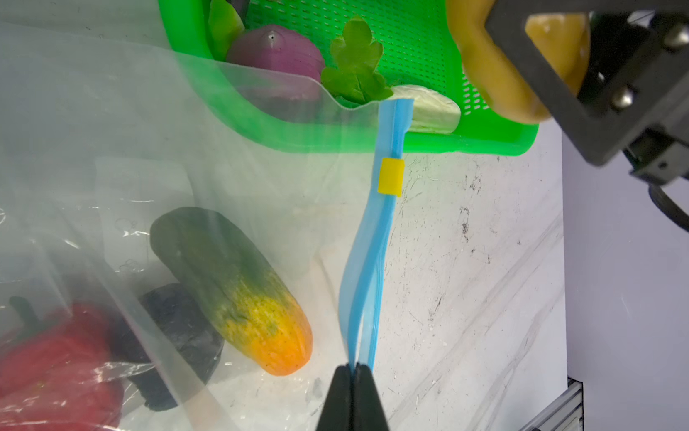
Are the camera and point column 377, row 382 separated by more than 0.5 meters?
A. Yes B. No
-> B. No
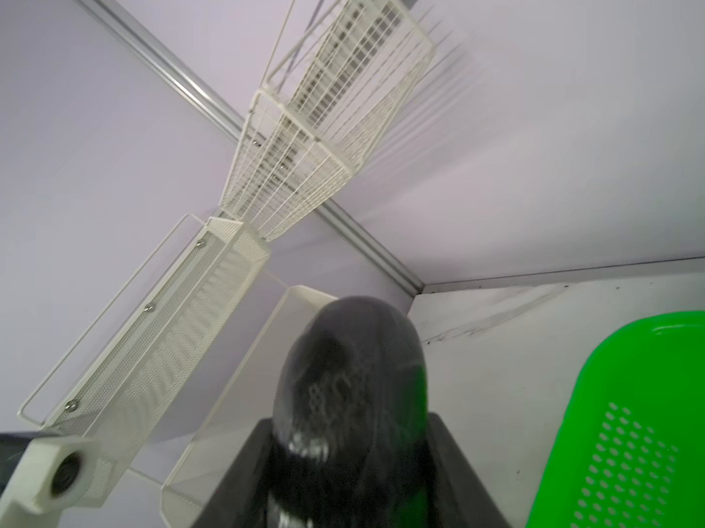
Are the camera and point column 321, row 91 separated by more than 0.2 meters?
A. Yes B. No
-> A. Yes
